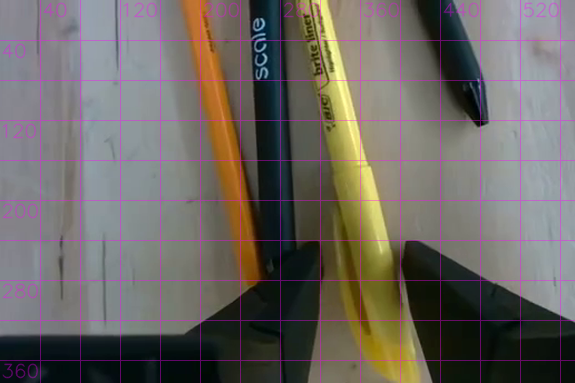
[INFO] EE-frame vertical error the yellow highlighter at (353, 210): 1 inch up
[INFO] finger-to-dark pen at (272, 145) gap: 2 inches
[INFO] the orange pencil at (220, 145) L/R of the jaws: Left
